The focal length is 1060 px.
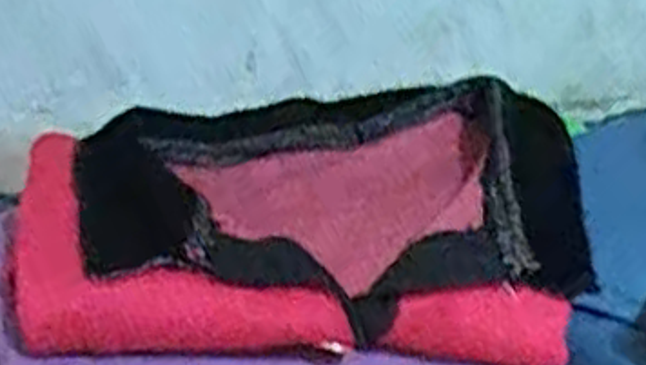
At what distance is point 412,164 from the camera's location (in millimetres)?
616

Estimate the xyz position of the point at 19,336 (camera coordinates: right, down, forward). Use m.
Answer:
(-0.154, 0.078, 0.529)

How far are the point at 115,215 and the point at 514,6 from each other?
26.64 inches

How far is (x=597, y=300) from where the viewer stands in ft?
2.518

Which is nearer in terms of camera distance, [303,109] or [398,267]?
[398,267]

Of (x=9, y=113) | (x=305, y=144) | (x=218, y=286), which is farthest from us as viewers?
(x=9, y=113)

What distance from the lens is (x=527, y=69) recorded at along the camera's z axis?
122.3cm

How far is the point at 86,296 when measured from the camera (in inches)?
20.49

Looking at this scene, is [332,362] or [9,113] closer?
[332,362]

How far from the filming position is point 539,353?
566 mm

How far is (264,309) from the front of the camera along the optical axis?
1.696 feet

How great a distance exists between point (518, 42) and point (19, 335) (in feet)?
2.678

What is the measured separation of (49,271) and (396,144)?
0.225m

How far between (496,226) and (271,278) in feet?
0.410

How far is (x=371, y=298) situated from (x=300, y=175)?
0.119m

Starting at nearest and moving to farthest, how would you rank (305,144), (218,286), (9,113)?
(218,286)
(305,144)
(9,113)

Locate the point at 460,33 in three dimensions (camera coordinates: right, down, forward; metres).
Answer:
(0.155, -0.168, 1.211)

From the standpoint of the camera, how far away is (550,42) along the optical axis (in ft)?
3.991

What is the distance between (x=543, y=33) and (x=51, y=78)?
1.797 feet

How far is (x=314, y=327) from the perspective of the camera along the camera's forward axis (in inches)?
20.52

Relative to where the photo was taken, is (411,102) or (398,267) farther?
(411,102)

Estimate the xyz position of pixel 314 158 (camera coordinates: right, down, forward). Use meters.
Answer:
(-0.005, -0.014, 0.636)

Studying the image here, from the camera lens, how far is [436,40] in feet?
3.973
